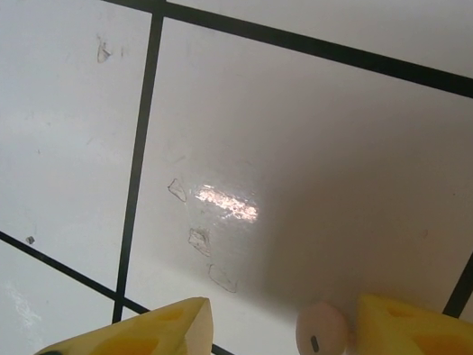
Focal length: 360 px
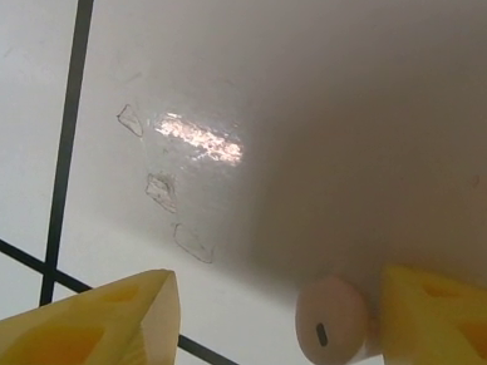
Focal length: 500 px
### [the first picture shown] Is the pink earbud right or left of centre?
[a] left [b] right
b

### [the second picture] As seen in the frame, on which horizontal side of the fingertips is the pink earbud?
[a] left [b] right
b

